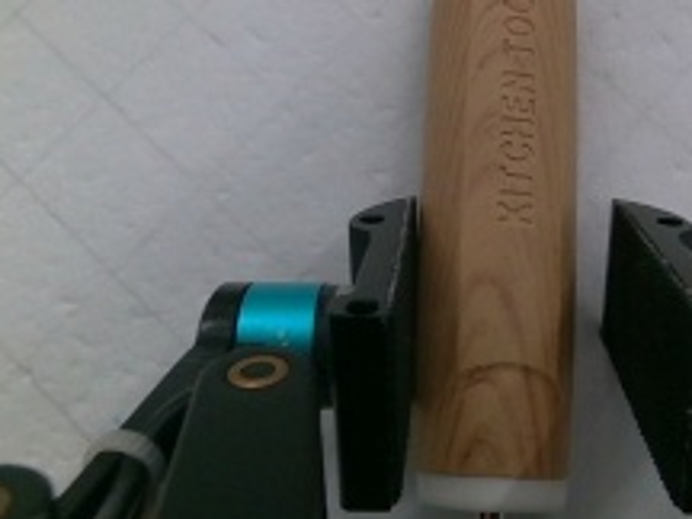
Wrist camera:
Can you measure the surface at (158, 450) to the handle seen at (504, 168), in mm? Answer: 55mm
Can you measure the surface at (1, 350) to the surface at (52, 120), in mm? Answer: 39mm
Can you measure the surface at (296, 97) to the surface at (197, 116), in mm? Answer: 17mm
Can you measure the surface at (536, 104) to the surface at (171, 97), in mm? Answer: 63mm
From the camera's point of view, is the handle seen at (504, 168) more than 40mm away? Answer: yep
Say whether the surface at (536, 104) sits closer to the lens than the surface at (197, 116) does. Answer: yep
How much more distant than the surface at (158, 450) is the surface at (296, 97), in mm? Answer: 50mm
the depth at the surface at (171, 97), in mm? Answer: 123mm
